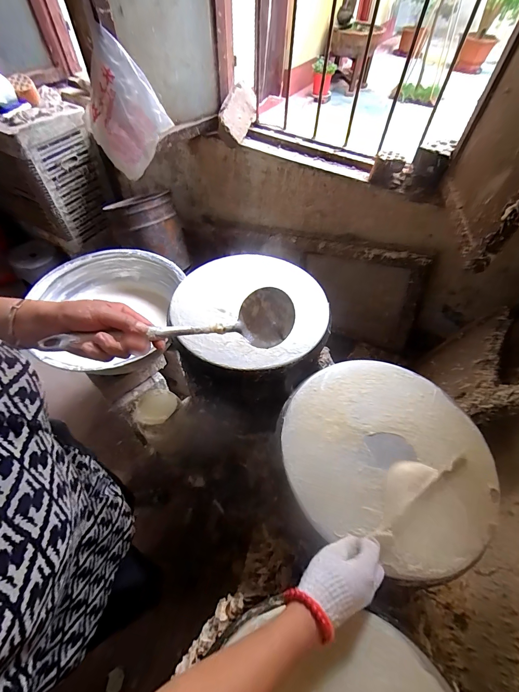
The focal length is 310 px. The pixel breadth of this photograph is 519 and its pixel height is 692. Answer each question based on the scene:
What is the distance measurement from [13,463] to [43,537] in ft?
0.20

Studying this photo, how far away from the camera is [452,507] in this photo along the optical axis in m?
0.49

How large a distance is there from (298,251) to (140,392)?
0.91 metres

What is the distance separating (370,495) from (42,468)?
1.485 ft

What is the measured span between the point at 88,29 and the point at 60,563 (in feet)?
5.07

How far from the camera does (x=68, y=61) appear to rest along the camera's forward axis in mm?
1974

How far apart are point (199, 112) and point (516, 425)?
159.6cm

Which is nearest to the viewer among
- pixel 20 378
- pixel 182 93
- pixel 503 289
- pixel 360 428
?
pixel 20 378

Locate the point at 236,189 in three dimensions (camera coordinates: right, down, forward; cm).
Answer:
(-11.5, -77.9, 153.2)

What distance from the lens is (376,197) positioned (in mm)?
1140

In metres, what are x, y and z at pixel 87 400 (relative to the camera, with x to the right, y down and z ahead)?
(-0.880, 0.280, 1.575)

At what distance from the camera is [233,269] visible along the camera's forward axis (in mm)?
815

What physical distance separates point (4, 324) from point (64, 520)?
25.7 centimetres

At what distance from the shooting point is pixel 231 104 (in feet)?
4.38

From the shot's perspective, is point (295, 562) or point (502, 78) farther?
point (502, 78)

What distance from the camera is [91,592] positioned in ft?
1.39

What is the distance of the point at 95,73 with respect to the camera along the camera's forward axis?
104.4cm

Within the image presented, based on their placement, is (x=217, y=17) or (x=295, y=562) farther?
(x=217, y=17)

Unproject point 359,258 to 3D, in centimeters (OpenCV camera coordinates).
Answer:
(41.4, -36.2, 128.3)

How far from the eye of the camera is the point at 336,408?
0.59m

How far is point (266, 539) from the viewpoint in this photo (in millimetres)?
696

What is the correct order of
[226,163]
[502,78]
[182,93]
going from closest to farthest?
[502,78] → [182,93] → [226,163]

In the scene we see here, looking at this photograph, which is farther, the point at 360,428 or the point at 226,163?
the point at 226,163
